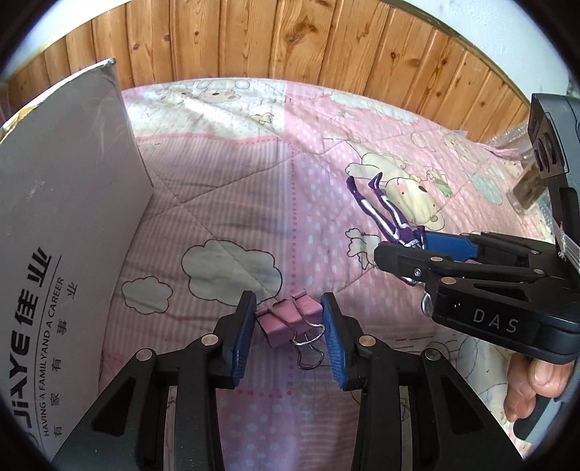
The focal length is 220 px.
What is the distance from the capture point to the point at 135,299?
11.8cm

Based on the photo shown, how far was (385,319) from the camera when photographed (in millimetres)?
134

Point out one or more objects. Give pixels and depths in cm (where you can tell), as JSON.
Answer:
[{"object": "small clear bottle", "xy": [529, 185]}, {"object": "pink binder clip", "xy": [288, 321], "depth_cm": 11.1}, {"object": "grey cardboard box", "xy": [62, 236]}]

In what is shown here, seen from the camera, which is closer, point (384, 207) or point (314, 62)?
point (384, 207)

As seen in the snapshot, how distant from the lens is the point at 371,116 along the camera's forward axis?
295 millimetres

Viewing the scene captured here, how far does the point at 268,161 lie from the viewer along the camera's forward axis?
0.198 metres

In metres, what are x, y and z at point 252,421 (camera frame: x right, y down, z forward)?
(-0.019, 0.100, 0.092)

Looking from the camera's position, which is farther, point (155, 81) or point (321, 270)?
point (155, 81)

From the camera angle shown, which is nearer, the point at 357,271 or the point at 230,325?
the point at 230,325

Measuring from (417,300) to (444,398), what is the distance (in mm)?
113

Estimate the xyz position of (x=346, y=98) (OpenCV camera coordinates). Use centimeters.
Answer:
(10.1, -24.0, 31.4)

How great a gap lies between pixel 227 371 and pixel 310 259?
0.099 meters

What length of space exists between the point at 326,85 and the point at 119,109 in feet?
1.203

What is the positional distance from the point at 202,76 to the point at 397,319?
0.454 m

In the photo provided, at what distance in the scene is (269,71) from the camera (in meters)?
0.313

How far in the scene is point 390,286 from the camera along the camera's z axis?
0.147 m

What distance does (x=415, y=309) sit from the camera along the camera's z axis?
0.139 metres

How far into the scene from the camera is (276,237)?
0.157 m
